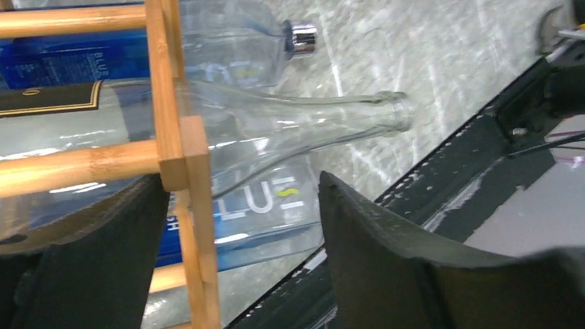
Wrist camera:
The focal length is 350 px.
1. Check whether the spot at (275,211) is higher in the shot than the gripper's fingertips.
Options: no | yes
no
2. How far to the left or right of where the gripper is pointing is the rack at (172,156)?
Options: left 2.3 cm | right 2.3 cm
left 2.3 cm
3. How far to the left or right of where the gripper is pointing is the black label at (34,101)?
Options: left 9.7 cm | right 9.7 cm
left 9.7 cm
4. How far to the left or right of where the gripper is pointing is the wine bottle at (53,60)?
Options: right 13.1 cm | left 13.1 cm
left 13.1 cm
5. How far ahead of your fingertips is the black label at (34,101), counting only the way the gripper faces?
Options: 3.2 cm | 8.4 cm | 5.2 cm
3.2 cm
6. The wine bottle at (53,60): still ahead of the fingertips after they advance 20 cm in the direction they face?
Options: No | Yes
No
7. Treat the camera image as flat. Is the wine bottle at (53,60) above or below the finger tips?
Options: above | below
above
